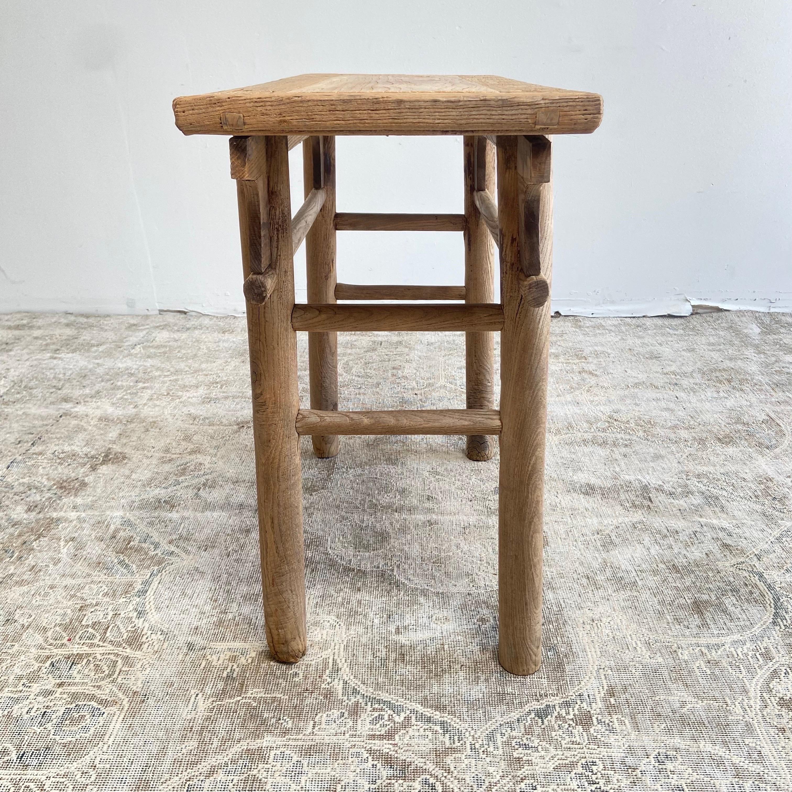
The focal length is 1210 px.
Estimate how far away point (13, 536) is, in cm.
204.0
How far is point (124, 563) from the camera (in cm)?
197.0
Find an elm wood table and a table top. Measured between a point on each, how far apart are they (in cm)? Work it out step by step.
Elm wood table: at (516, 317), depth ≈ 161.9 cm
Table top: at (392, 106), depth ≈ 142.0 cm
Difference across the image ≈ 28.6 cm
Depth difference = 161.9 - 142.0 = 19.9 cm
Distance = √(difference across the image² + depth difference²) = √(28.6² + 19.9²) = 34.8 cm
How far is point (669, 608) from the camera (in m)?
1.830
